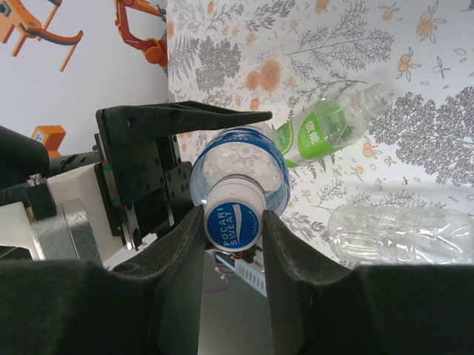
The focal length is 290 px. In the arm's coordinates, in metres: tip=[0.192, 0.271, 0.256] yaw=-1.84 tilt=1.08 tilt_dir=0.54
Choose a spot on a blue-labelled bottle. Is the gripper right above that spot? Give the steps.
Blue-labelled bottle: pixel (241, 166)
Spot straight below the gripper: (431, 167)
Offset right in the image ≈ -0.016 m
Offset up in the image ≈ 0.020 m
Image right, in the arm's axes = (cos(yaw), sin(yaw)) = (cos(-1.84), sin(-1.84)) = (-0.266, -0.964)
Image up, in the arm's axes = (-sin(yaw), cos(yaw)) = (0.964, -0.266)
Move = offset right · image right + offset up · image up = -0.016 · (-0.266, -0.964) + 0.020 · (0.964, -0.266) = (0.024, 0.010) m
New position = tip + move = (0.192, 0.271) + (0.024, 0.010) = (0.216, 0.281) m
Distance to move = √(0.024² + 0.010²) = 0.026 m
Lined up (within 0.02 m)? 0.026 ≥ 0.02, so no
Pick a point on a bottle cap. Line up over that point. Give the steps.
Bottle cap: pixel (233, 228)
Spot straight below the gripper: (431, 167)
Offset right in the image ≈ 0.010 m, after correcting for the viewing angle (in raw pixels, the point is left of the landing spot)
Offset up in the image ≈ -0.002 m
Image right, in the arm's axes = (cos(yaw), sin(yaw)) = (cos(-1.84), sin(-1.84)) = (-0.266, -0.964)
Image up, in the arm's axes = (-sin(yaw), cos(yaw)) = (0.964, -0.266)
Move = offset right · image right + offset up · image up = 0.010 · (-0.266, -0.964) + (-0.002) · (0.964, -0.266) = (-0.005, -0.009) m
New position = tip + move = (0.192, 0.271) + (-0.005, -0.009) = (0.187, 0.262) m
Distance to move = √((-0.005)² + (-0.009)²) = 0.010 m
Lined up before moving (within 0.02 m)? 0.010 < 0.02, so yes
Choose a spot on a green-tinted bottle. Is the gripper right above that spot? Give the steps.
Green-tinted bottle: pixel (326, 129)
Spot straight below the gripper: (431, 167)
Offset right in the image ≈ -0.085 m
Offset up in the image ≈ 0.035 m
Image right, in the arm's axes = (cos(yaw), sin(yaw)) = (cos(-1.84), sin(-1.84)) = (-0.266, -0.964)
Image up, in the arm's axes = (-sin(yaw), cos(yaw)) = (0.964, -0.266)
Move = offset right · image right + offset up · image up = -0.085 · (-0.266, -0.964) + 0.035 · (0.964, -0.266) = (0.056, 0.073) m
New position = tip + move = (0.192, 0.271) + (0.056, 0.073) = (0.248, 0.344) m
Distance to move = √(0.056² + 0.073²) = 0.092 m
Lined up (within 0.02 m)? 0.092 ≥ 0.02, so no
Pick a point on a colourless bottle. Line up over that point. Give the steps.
Colourless bottle: pixel (404, 233)
Spot straight below the gripper: (431, 167)
Offset right in the image ≈ -0.018 m
Offset up in the image ≈ -0.077 m
Image right, in the arm's axes = (cos(yaw), sin(yaw)) = (cos(-1.84), sin(-1.84)) = (-0.266, -0.964)
Image up, in the arm's axes = (-sin(yaw), cos(yaw)) = (0.964, -0.266)
Move = offset right · image right + offset up · image up = -0.018 · (-0.266, -0.964) + (-0.077) · (0.964, -0.266) = (-0.069, 0.038) m
New position = tip + move = (0.192, 0.271) + (-0.069, 0.038) = (0.123, 0.309) m
Distance to move = √((-0.069)² + 0.038²) = 0.079 m
Lined up before moving (within 0.02 m)? 0.079 ≥ 0.02, so no
